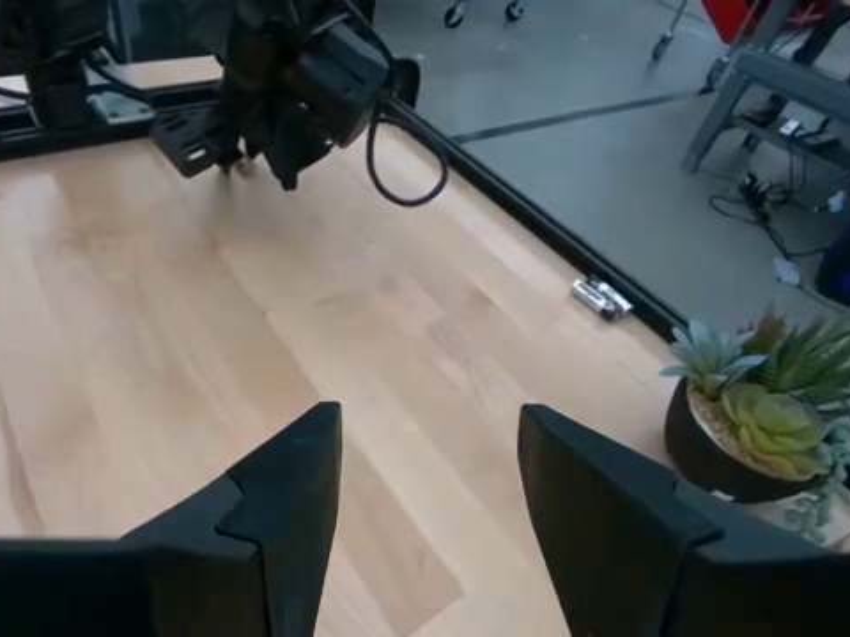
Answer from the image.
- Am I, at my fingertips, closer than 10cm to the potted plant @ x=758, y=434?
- no
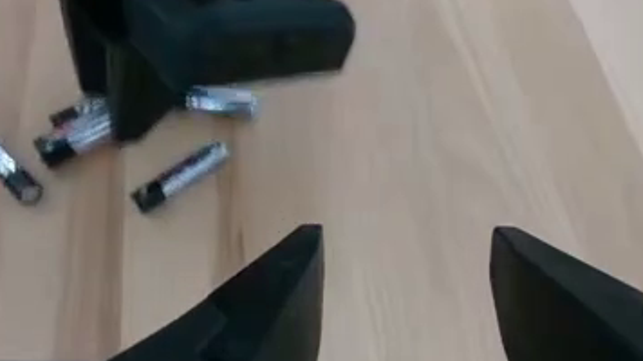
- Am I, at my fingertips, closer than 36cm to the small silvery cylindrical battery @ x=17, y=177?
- yes
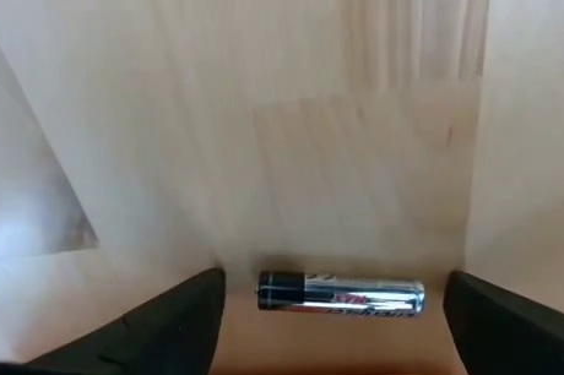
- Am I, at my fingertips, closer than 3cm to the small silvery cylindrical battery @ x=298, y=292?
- yes
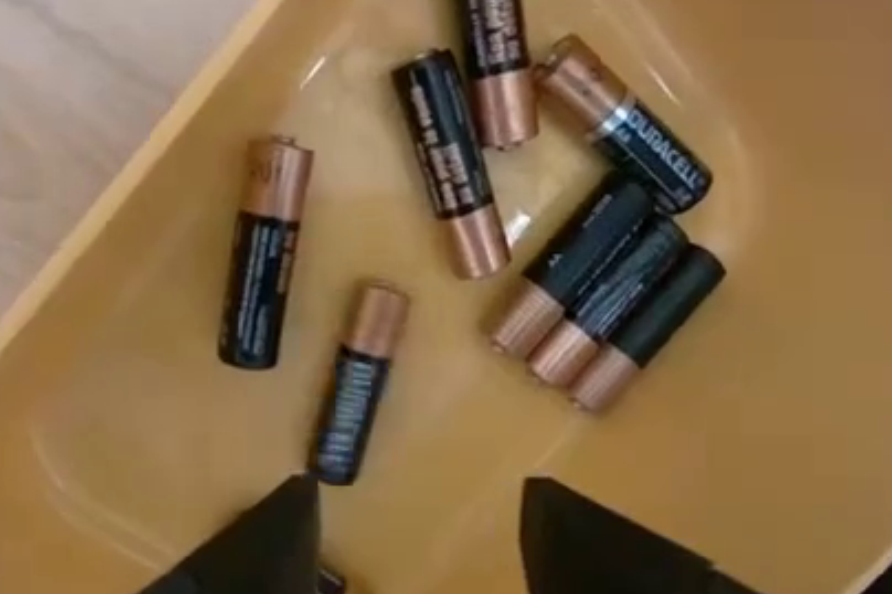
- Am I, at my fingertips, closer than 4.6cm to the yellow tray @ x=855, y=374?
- no
